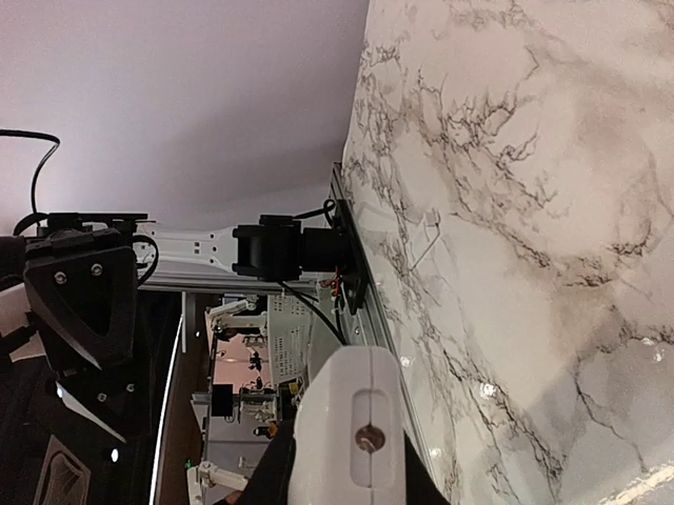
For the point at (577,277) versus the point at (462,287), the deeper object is the point at (462,287).
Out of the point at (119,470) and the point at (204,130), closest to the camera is the point at (204,130).
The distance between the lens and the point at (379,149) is 39.3 cm.
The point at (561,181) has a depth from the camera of 13.2 cm.
